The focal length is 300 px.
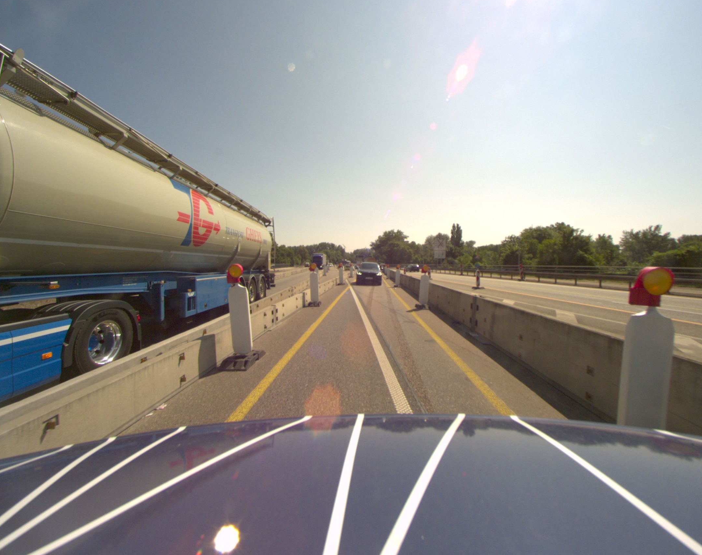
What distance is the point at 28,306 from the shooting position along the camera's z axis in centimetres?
387

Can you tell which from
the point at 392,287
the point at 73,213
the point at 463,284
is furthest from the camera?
the point at 463,284

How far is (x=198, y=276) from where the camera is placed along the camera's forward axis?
8.71m

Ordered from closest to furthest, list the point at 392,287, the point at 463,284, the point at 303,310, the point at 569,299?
1. the point at 303,310
2. the point at 569,299
3. the point at 392,287
4. the point at 463,284

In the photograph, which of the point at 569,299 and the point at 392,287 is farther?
the point at 392,287

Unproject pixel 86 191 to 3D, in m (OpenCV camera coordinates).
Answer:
(-3.45, -1.13, 3.98)

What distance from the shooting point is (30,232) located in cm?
338

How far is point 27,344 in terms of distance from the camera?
10.9ft

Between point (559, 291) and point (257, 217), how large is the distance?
17154mm

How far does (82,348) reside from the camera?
3958 millimetres

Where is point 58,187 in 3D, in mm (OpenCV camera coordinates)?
(-3441, -1072, 3620)

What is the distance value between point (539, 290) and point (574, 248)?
575 inches

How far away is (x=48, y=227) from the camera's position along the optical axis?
3553mm

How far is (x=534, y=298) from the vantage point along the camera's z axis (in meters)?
14.4

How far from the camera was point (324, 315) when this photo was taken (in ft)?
31.3

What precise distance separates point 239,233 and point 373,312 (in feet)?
16.4

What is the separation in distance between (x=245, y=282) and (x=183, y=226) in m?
4.54

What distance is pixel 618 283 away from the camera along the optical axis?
19877 millimetres

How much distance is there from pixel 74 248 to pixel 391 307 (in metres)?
8.88

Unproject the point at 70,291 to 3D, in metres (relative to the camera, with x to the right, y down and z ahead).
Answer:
(-3.98, 0.20, 4.40)

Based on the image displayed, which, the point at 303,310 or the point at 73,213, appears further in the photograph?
the point at 303,310

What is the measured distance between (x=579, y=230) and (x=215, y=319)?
33083mm

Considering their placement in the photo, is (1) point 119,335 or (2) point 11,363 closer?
(2) point 11,363
